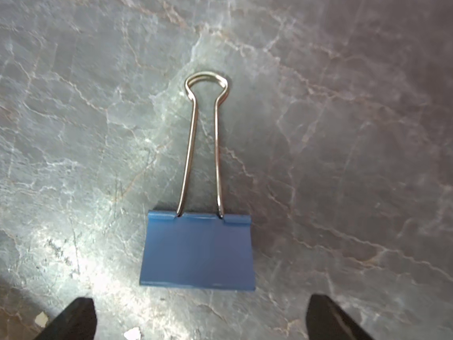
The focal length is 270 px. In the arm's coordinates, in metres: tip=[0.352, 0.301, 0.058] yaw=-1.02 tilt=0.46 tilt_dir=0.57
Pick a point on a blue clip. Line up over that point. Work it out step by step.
Blue clip: pixel (198, 247)
Spot straight below the gripper: (199, 284)
Error right in the picture ~ 0.000 m
Error up in the picture ~ 0.013 m
Picture right, in the arm's axes = (cos(yaw), sin(yaw)) = (cos(-1.02), sin(-1.02)) = (0.523, -0.852)
Picture up, in the arm's axes = (-sin(yaw), cos(yaw)) = (0.852, 0.523)
Move = error right * picture right + error up * picture up = 0.000 * (0.523, -0.852) + 0.013 * (0.852, 0.523) = (0.011, 0.007) m
Target = tip + move = (0.352, 0.301) + (0.011, 0.007) = (0.363, 0.308) m
Distance to move = sqrt(0.011**2 + 0.007**2) = 0.013 m
Lined up to begin with (within 0.02 m)? 0.013 < 0.02, so yes
